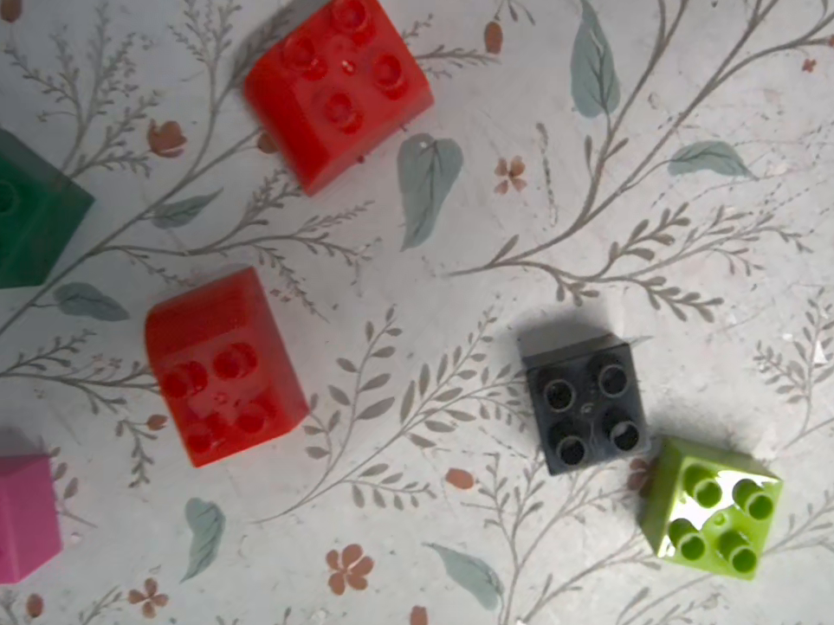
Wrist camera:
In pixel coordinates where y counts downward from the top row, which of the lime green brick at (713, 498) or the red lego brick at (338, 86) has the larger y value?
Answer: the lime green brick
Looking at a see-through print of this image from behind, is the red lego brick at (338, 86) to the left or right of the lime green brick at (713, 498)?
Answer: right
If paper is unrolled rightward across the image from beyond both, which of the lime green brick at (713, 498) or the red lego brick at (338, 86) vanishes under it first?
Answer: the red lego brick
